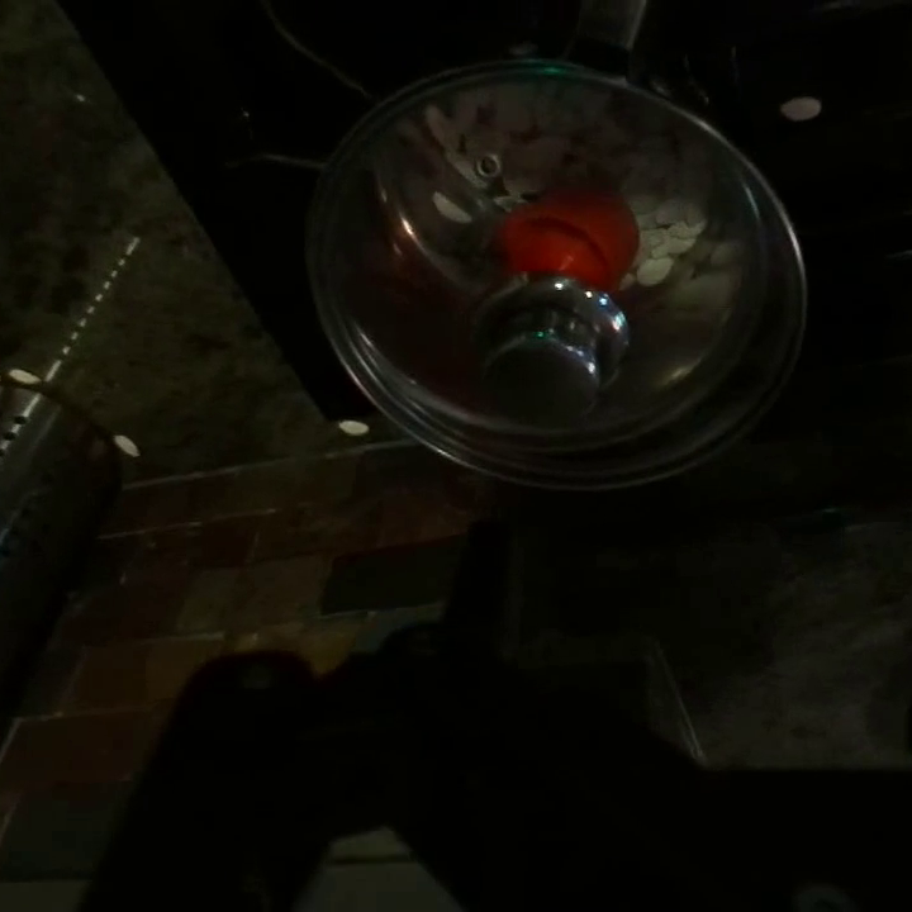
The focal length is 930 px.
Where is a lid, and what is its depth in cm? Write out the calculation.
Position in the image: (492, 331)
Edges: (315, 196), (792, 355)
Size in pixels = sqrt((792 - 315)**2 + (355 - 196)**2) = 503 px
Real size ~ 19.1 cm
Depth = focal length * real size / size in pixels = 930 * 19.1 / 503 = 35.3 cm
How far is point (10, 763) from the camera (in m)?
0.56
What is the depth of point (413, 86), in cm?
31.0
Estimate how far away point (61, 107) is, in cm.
48.7
